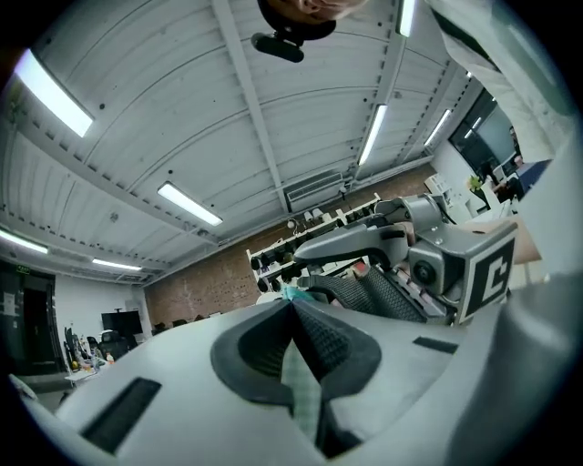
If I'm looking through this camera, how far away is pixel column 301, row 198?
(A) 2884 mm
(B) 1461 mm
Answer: (A)
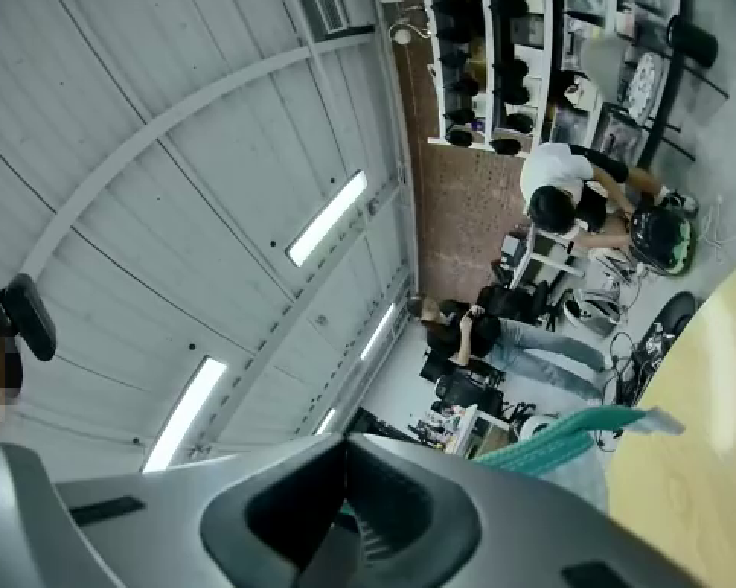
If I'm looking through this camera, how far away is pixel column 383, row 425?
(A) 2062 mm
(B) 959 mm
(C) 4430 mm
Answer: (C)
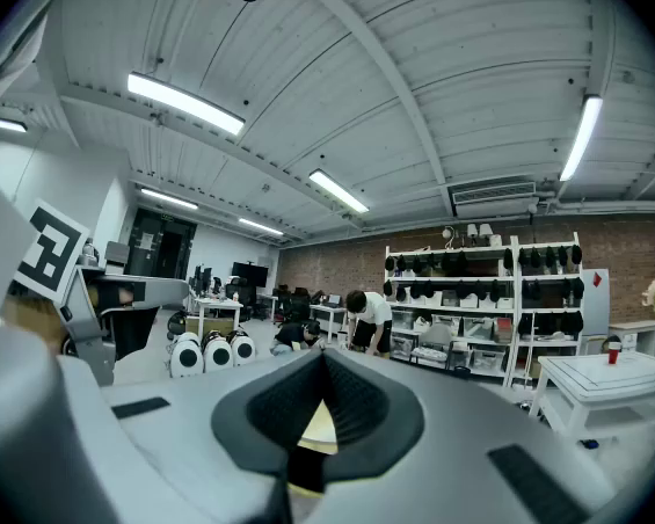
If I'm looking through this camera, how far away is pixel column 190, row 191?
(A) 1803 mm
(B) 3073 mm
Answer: (B)
